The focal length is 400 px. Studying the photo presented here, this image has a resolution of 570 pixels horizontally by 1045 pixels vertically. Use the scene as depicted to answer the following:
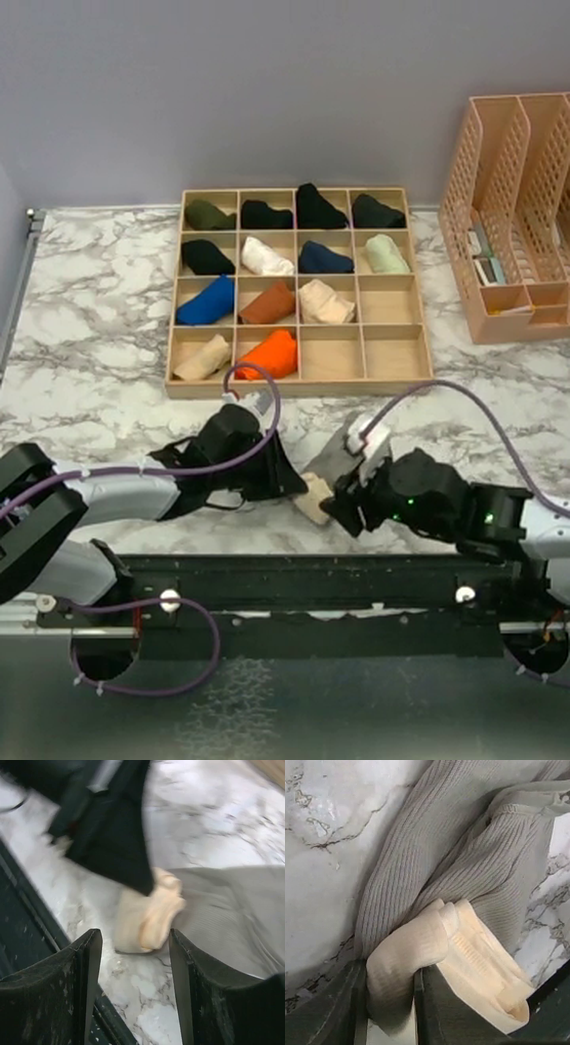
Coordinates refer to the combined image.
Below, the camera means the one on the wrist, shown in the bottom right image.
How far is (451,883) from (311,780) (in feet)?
0.223

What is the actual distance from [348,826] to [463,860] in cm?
5.3

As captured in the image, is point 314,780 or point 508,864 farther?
point 508,864

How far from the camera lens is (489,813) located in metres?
0.170

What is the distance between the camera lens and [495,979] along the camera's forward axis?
0.548ft

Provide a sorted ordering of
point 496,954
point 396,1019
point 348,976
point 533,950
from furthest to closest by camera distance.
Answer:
point 533,950
point 496,954
point 396,1019
point 348,976

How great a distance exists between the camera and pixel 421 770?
150mm

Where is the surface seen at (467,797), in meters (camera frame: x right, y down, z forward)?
(0.016, -0.042, 0.163)

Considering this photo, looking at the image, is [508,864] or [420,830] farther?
[508,864]

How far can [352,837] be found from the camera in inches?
5.35

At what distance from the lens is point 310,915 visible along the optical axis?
13.2 centimetres

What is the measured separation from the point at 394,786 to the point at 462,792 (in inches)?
1.20

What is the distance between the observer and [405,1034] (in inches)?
6.02

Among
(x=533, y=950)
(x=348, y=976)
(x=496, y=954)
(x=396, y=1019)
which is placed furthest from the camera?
(x=533, y=950)

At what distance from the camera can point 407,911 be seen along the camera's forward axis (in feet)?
0.505

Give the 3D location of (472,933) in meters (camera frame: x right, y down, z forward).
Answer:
(0.017, 0.012, 0.159)

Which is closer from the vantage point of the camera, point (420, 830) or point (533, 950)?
point (420, 830)

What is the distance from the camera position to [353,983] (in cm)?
11.4

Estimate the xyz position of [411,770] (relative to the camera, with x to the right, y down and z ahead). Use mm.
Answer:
(-6, -47, 147)

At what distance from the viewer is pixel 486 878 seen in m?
0.168

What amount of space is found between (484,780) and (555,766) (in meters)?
0.050

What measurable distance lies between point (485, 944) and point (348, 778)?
0.081 meters

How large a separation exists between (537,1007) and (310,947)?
0.672 ft
